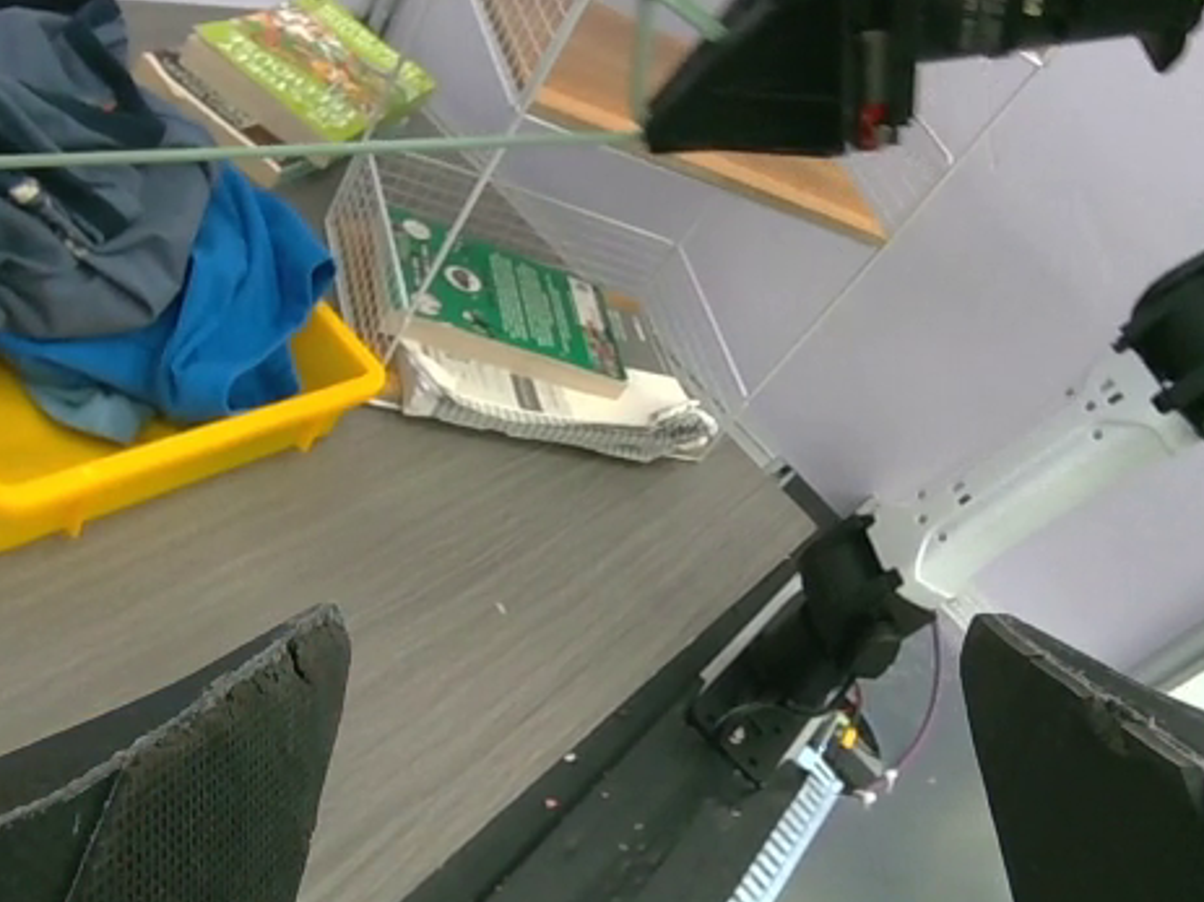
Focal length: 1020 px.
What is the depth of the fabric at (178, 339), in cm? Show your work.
True span ≈ 17.6 cm
Edges: (65, 420), (319, 239)
Span in pixels = √((319 − 65)² + (420 − 239)²) = 312 px
Depth = focal length × true span ÷ span in pixels = 1020 × 17.6 ÷ 312 = 57.5 cm
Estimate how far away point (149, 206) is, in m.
0.547
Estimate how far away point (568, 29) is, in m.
0.532
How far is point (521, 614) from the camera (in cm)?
65.7
